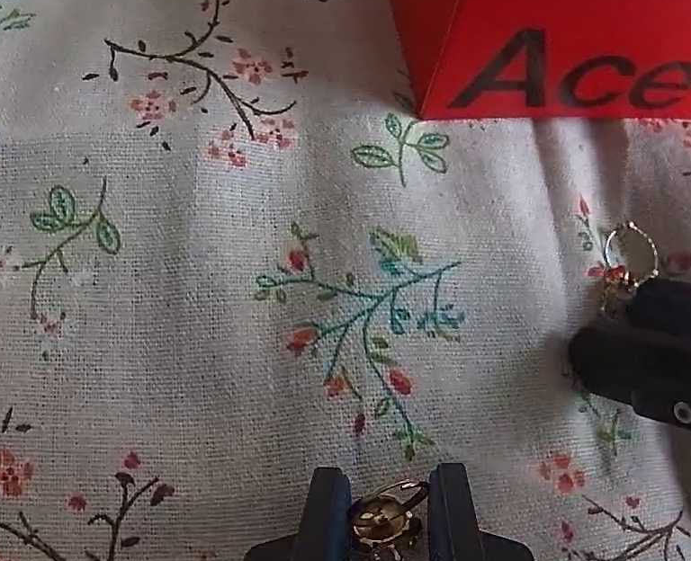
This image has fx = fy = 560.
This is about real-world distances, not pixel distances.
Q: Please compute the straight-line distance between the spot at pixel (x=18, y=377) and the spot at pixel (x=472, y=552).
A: 97 mm.
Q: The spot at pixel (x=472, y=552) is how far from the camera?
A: 89 mm.
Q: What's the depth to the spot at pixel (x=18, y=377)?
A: 127 mm.
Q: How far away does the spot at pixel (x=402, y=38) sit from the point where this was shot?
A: 179 mm.
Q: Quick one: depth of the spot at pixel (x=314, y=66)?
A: 171 mm.
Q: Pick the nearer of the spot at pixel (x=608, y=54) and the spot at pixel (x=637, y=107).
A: The spot at pixel (x=608, y=54).
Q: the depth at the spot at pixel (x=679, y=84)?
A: 166 mm.
